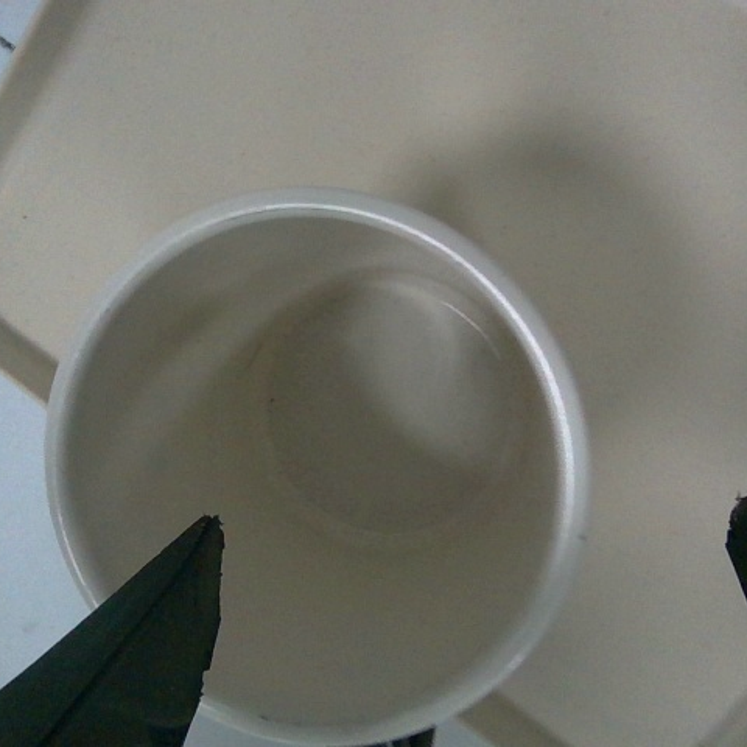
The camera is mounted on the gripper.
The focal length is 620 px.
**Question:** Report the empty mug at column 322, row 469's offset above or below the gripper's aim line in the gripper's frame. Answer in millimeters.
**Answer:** It's 49 mm down.

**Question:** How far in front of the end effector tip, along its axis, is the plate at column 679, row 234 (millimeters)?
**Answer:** 95 mm.

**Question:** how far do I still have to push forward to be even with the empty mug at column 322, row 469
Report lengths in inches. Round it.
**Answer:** The empty mug at column 322, row 469: 3 in.

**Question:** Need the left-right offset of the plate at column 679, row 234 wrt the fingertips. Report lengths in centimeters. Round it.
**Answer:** Probably 7 cm to the right.

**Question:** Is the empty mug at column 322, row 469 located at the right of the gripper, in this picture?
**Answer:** No.

